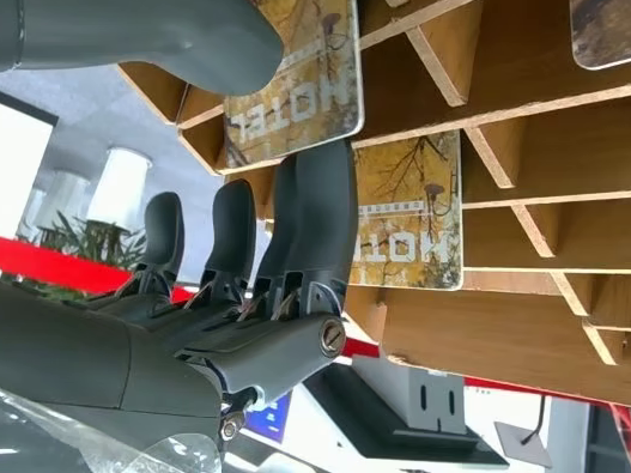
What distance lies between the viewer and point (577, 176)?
0.118 meters

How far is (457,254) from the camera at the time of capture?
0.135 metres

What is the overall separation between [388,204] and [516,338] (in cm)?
7.7

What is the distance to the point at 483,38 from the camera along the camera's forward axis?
4.57 inches

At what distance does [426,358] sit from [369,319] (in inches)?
1.23

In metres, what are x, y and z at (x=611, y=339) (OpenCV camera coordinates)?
(0.088, 0.031, 0.160)

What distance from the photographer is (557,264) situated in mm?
136

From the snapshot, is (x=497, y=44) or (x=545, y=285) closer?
(x=497, y=44)

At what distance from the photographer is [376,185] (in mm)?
156

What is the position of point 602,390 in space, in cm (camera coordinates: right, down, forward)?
(8.8, 4.8, 16.5)

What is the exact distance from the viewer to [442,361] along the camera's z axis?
0.205m

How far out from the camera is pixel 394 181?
0.151m

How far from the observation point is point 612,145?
0.115 m

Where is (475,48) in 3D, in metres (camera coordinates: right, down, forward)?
(0.035, -0.042, 0.117)

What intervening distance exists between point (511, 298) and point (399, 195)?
7.5cm

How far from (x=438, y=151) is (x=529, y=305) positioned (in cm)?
8.1

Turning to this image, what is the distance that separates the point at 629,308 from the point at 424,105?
3.08 inches

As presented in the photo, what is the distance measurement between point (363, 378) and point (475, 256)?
3.150ft

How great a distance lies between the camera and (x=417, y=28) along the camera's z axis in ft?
0.347
